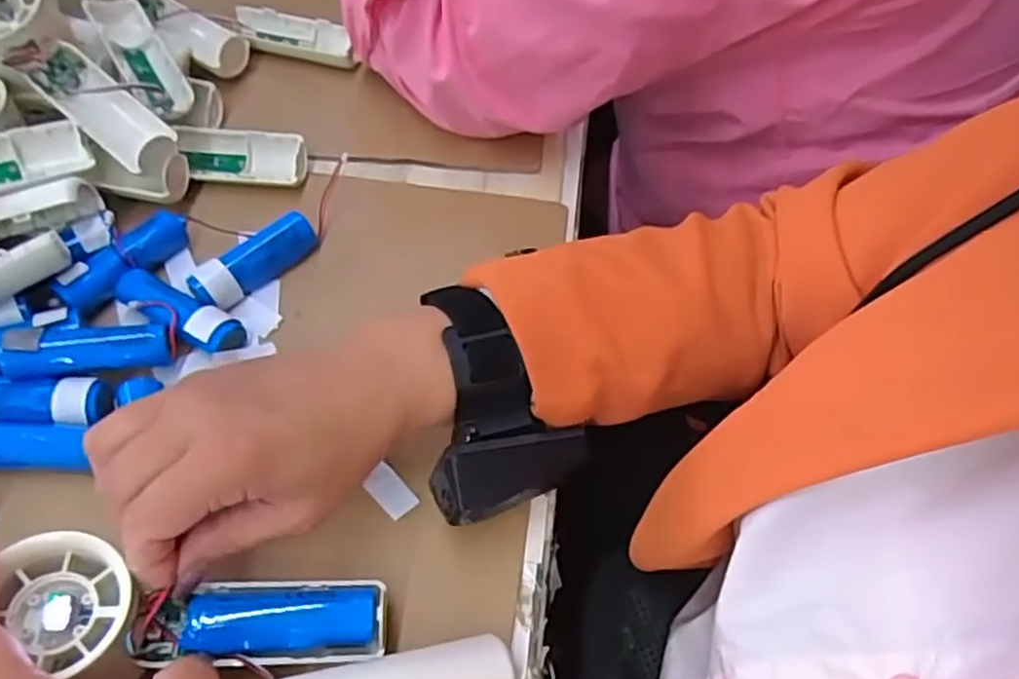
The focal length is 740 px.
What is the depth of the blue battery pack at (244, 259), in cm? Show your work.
Endpoints: (195, 297), (310, 222)
Physical size ≈ 7.6 cm
Apparent size = sqrt((310 - 195)^2 + (297 - 222)^2) = 137 px
Distance from the camera = focal length * physical size / apparent size = 740 * 7.6 / 137 = 41.1 cm
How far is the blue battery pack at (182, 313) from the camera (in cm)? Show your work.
Endpoints: (118, 280), (243, 347)
Physical size ≈ 7.4 cm
Apparent size = sqrt((243 - 118)^2 + (347 - 280)^2) = 142 px
Distance from the camera = focal length * physical size / apparent size = 740 * 7.4 / 142 = 38.6 cm
